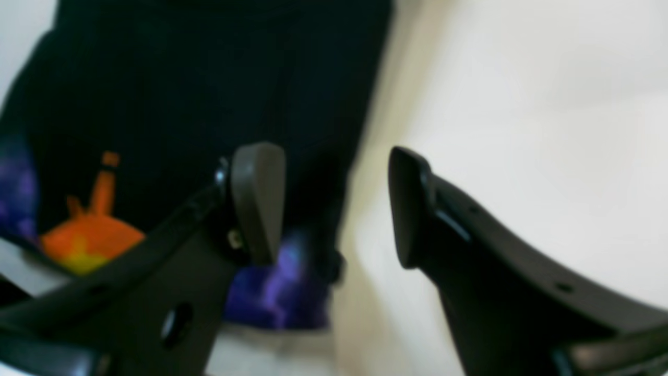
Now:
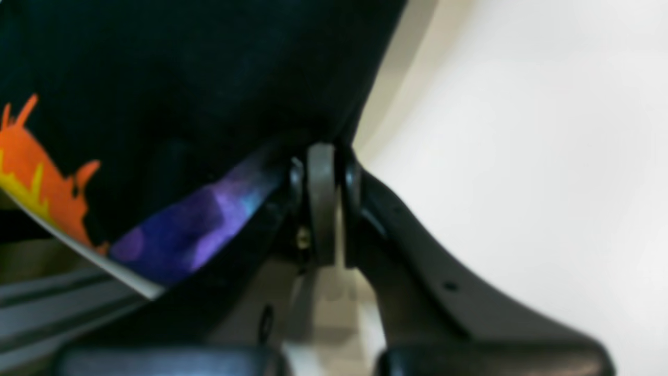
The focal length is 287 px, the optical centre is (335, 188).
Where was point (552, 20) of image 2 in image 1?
[413, 123]
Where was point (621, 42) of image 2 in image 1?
[452, 134]
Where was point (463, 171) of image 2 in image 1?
[372, 223]
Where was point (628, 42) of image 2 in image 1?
[456, 134]
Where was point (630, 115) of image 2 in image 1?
[463, 178]
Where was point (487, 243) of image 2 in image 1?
[392, 268]
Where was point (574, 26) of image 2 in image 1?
[425, 126]
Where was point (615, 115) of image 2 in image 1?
[454, 179]
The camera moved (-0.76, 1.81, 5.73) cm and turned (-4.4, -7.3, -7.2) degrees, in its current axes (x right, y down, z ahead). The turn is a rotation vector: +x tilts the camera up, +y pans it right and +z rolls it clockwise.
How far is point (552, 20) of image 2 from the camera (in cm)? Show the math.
Match in image 1: (413, 123)
Lens distortion: small
Corrected for the turn = (413, 123) rotated by (4.4, 7.3, 7.2) degrees = (466, 109)
Shift in y = 109 - 20 = 89 px
Pixels from centre = 109 - 188 = -79 px
Depth = (focal length · move down - pixels from centre · move ahead) / shift = (287 · 1.81 - (-79) · 5.73) / 89 = (519.47 - (-452.67)) / 89 = 972.14 / 89 = 10.9 cm
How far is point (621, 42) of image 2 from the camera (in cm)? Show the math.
Match in image 1: (452, 134)
Lens distortion: too large to triangulate
Depth ≈ 10.1 cm
